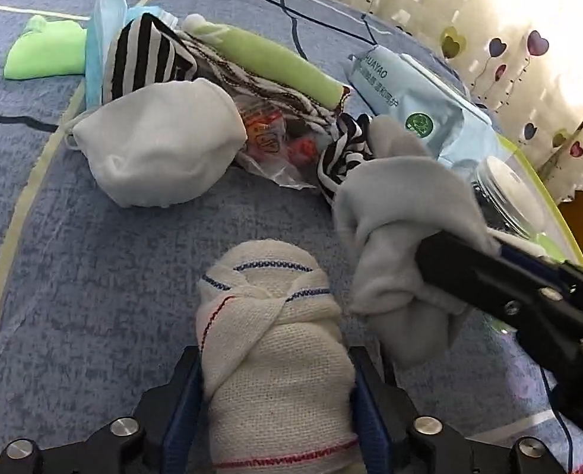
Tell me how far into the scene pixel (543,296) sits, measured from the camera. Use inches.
3.5 inches
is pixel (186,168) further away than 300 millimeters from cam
no
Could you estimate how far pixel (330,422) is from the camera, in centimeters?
8.8 centimeters
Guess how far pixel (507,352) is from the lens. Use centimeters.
21.0 centimeters
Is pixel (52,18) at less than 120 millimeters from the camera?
no
